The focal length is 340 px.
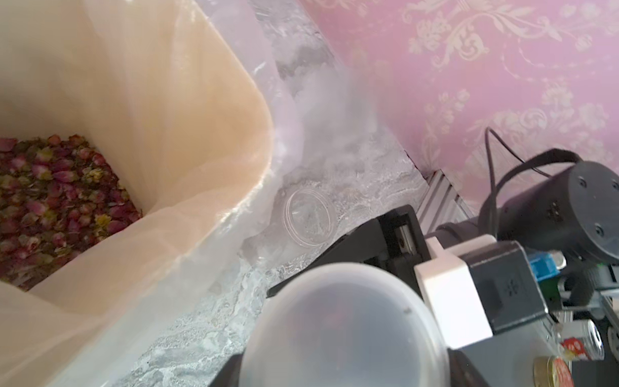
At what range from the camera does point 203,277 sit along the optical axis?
0.162m

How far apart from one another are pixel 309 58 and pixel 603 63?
49.1 centimetres

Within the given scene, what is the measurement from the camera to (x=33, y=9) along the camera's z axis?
24.3cm

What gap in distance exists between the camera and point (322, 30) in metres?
0.742

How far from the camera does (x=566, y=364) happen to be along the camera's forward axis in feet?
2.392

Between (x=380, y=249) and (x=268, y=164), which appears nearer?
(x=268, y=164)

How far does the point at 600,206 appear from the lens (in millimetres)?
183

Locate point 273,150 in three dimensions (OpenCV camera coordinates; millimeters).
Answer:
(-19, -23, 193)

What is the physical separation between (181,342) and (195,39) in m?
0.304

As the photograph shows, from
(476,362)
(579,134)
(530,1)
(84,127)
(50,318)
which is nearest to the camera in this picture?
(50,318)

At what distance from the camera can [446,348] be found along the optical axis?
0.297ft

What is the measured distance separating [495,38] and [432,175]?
305 millimetres

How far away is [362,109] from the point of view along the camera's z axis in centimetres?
67.1

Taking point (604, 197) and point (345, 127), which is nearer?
point (604, 197)

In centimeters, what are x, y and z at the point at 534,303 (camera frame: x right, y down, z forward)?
(9.3, 4.2, 13.2)

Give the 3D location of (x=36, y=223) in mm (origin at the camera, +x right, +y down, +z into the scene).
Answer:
(-229, 22, 323)

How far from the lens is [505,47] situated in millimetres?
552

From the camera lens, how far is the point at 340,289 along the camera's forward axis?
0.304 feet

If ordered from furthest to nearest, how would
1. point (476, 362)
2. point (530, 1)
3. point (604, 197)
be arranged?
point (476, 362) > point (530, 1) > point (604, 197)

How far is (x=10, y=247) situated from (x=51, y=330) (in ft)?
0.786

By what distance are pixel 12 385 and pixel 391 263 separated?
172mm

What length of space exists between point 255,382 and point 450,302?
0.291 ft

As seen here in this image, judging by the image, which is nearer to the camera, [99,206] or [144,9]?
[144,9]
